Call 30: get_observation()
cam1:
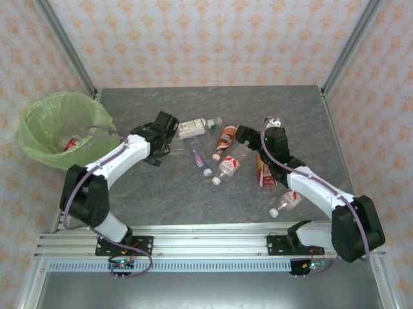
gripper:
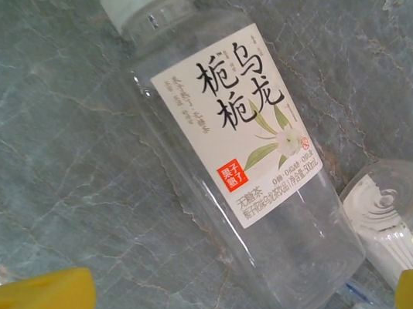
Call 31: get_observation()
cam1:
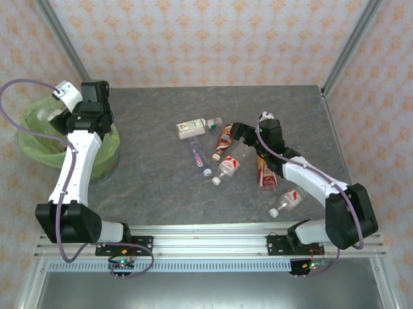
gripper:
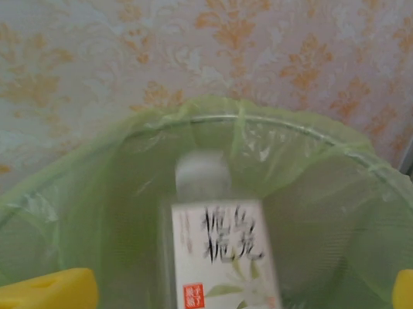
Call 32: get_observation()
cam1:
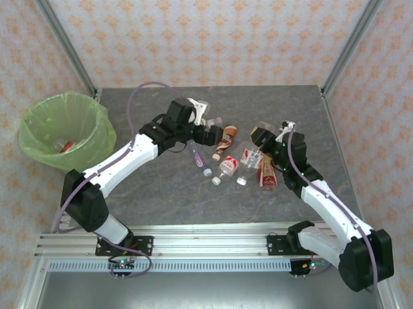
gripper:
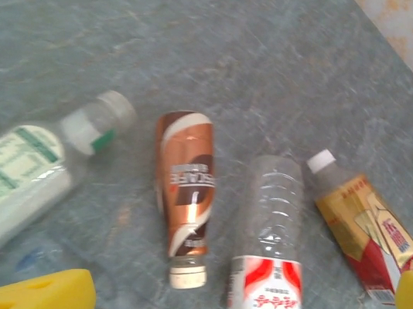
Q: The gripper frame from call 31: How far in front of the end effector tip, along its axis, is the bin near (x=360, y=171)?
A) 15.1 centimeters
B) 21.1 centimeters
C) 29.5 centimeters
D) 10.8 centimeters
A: D) 10.8 centimeters
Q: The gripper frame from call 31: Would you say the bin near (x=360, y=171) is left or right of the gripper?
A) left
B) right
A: B) right
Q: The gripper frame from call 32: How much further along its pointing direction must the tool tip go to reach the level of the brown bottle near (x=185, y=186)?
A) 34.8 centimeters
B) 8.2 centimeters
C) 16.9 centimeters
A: C) 16.9 centimeters
